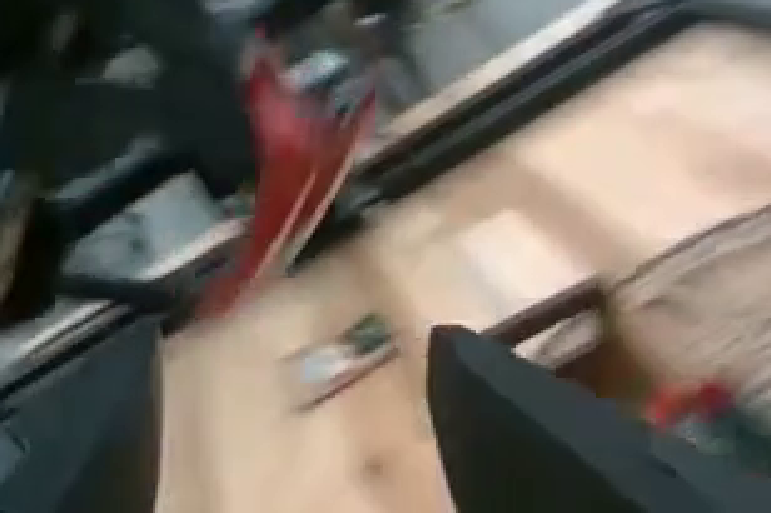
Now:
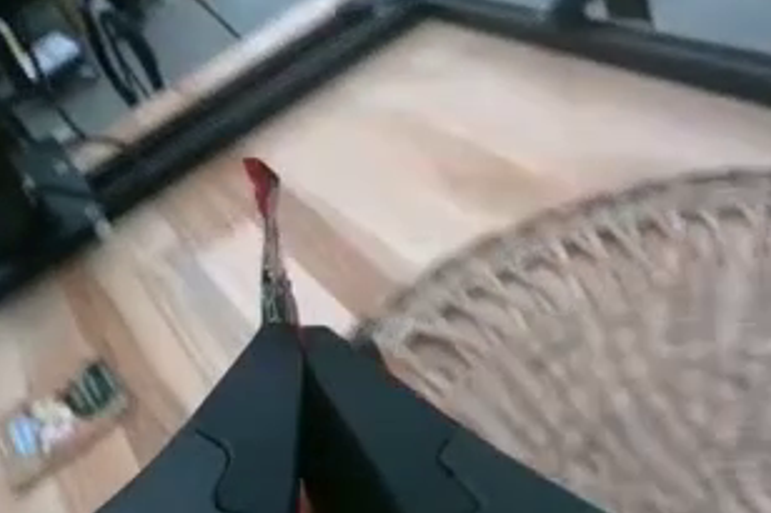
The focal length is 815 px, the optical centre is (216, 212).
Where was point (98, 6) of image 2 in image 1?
[369, 22]
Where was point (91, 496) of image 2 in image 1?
[362, 416]
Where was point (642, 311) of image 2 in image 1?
out of view
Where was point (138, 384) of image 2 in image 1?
[405, 331]
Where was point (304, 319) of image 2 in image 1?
[553, 283]
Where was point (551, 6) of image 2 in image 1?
out of view
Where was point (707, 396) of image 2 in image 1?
out of view
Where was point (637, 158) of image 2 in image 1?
out of view
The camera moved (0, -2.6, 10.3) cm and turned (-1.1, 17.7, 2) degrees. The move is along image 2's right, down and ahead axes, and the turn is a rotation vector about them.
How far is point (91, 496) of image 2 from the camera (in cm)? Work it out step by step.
In image 1: (362, 416)
Lens distortion: small
Without the rotation = (362, 416) rotated by (1.1, -17.7, -2) degrees = (115, 397)
Disparity in y = 397 − 496 = -99 px
Pixels from centre = 397 − 212 = 185 px
Depth = (focal length × move down − pixels from centre × move ahead) / disparity = (815 × (-2.6) − 185 × 10.3) / (-99) = (-2119 − 1905.5) / (-99) = -4024.5 / (-99) = 40.7 cm
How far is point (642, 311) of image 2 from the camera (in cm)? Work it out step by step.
In image 1: out of view, so can't triangulate
Depth ≈ 33.4 cm
